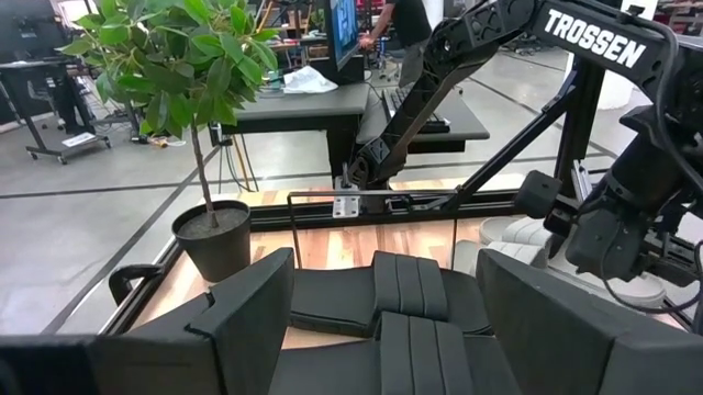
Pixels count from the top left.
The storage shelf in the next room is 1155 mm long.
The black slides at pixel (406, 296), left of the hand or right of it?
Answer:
right
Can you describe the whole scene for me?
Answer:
A gripper camera looks across a wooden work surface with a black frame, where footwear and a leafy plant in a dark pot are set out. A black robot arm with white lettering reaches in from the right. Behind it is a workspace with a pale floor, desks and a monitor.
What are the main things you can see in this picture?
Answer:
A potted plant, black slides, some white footwear, a black robot arm, desks, a monitor and the dark gripper fingers are in view.
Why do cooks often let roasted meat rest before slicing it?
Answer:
Resting helps the meat hold on to its juices when it is cut.
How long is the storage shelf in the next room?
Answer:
1155 mm.
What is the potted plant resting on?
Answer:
The potted plant is on the light wooden surface, near its black-framed edge.
